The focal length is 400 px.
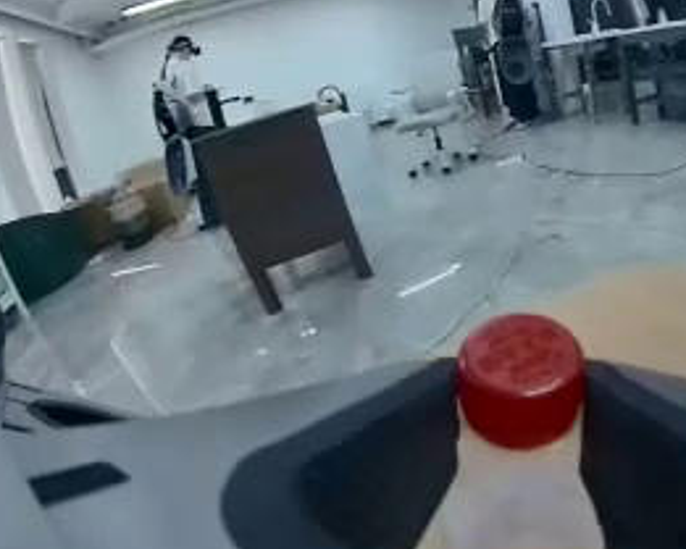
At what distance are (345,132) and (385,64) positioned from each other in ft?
9.186

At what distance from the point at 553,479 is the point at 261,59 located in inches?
233.27

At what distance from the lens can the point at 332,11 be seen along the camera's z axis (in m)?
4.903

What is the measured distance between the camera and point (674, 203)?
1234 millimetres

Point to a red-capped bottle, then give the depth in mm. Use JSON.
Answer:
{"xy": [516, 508], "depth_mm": 286}

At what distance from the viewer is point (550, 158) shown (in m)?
2.257

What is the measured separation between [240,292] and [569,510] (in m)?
1.953

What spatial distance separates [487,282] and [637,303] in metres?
0.990

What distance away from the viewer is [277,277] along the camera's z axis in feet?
6.960

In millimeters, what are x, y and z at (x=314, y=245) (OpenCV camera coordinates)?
(-114, -111, 1659)

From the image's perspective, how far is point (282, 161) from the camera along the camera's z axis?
4.971ft

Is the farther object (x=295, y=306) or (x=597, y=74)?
(x=597, y=74)

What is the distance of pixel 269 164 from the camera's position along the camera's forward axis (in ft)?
4.971

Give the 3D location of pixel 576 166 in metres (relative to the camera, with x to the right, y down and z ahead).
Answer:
(1.322, -0.596, 1.973)

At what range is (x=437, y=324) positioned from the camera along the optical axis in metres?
1.284

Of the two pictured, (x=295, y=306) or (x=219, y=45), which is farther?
(x=219, y=45)

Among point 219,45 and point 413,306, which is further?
point 219,45

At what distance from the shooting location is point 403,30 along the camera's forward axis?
4.969m
